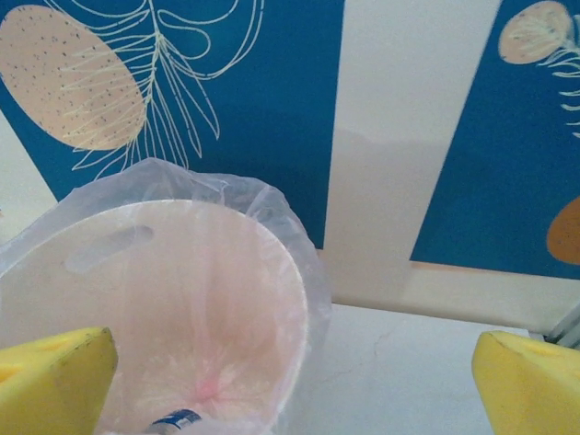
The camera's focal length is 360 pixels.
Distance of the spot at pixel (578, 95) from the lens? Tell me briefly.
It's roughly 12.8 in from the lens.

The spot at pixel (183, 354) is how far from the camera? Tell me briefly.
Somewhere near 19.5 in.

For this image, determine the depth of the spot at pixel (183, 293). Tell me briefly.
Depth: 17.2 in.

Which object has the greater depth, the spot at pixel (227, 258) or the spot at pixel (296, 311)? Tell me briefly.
The spot at pixel (227, 258).

